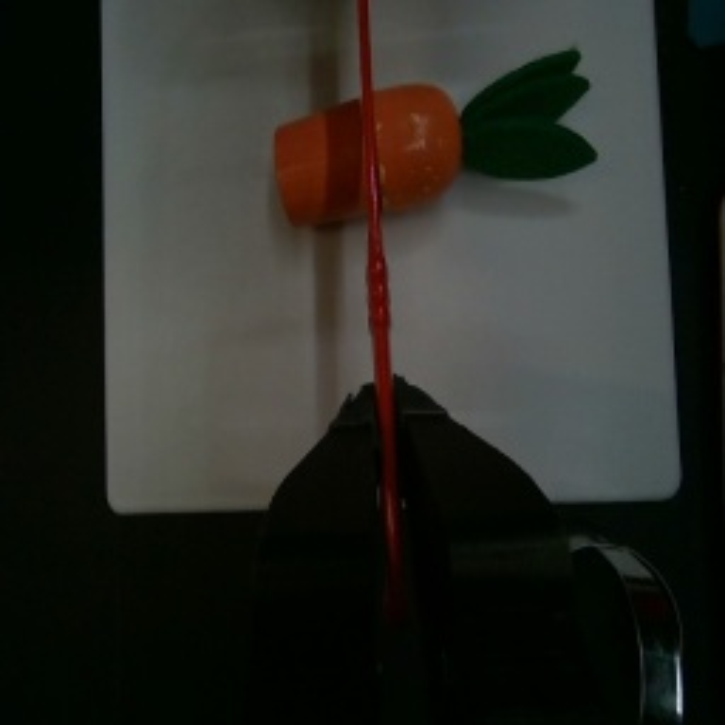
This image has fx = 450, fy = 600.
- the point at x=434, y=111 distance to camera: 170 millimeters
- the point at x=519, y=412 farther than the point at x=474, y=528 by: 121 millimeters
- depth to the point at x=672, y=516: 187 millimeters
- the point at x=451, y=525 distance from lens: 75 millimeters
